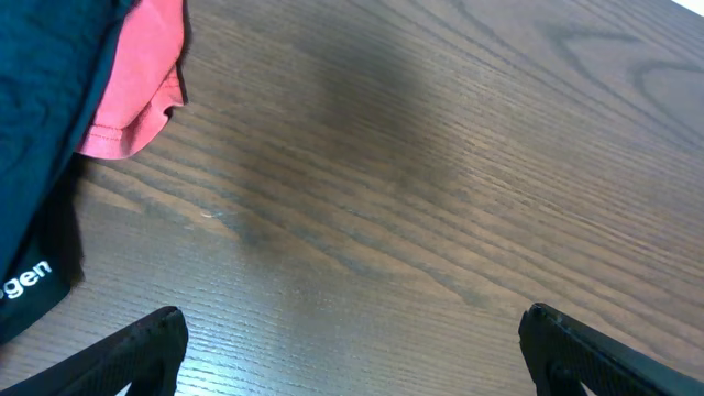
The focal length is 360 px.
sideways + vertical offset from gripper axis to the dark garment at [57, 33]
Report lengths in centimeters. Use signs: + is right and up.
(-14.6, +6.9)
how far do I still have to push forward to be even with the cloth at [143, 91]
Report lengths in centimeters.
14.3
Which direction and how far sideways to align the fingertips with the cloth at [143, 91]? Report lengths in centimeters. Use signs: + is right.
-12.4
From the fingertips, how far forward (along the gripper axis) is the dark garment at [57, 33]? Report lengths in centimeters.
12.2
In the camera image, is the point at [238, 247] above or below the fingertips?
above
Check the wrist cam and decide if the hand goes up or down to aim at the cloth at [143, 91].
up
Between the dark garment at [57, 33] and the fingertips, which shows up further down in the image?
the fingertips
